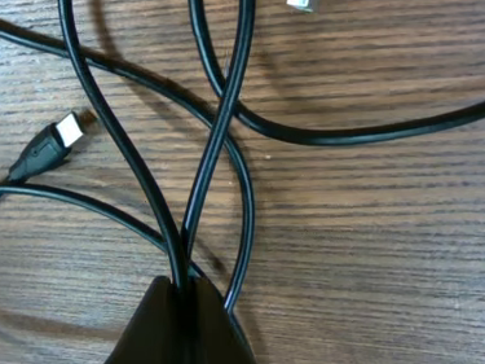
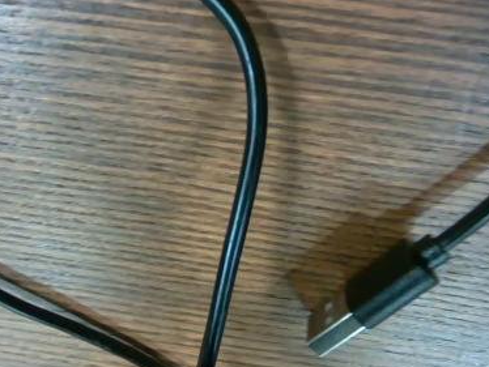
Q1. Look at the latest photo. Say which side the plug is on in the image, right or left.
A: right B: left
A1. A

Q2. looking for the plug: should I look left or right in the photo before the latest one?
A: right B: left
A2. B

